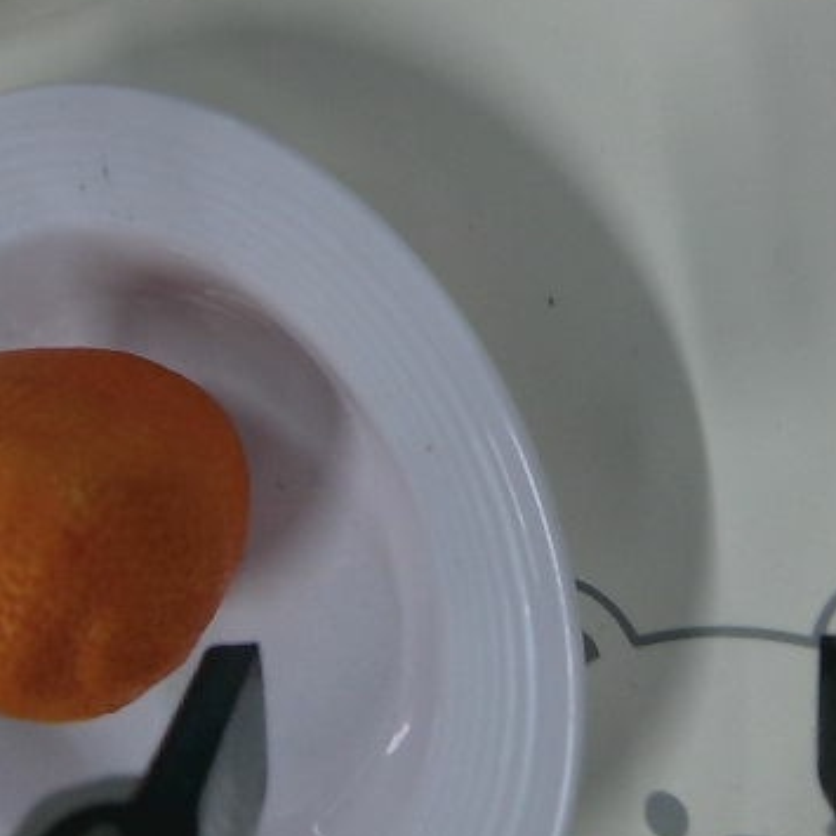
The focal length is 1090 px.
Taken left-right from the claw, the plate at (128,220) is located 8 cm to the left.
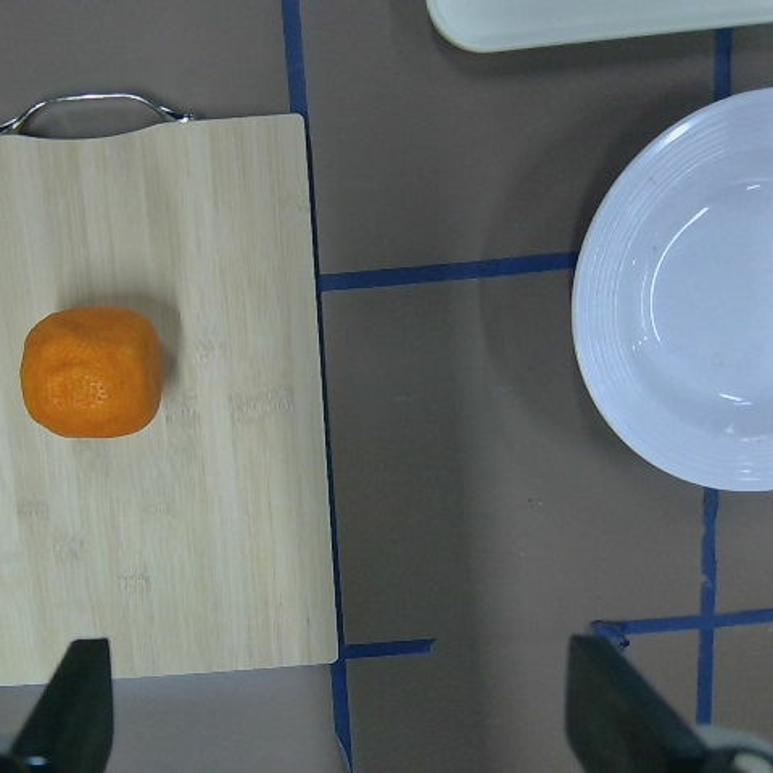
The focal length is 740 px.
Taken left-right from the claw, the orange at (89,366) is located 11 cm to the left.
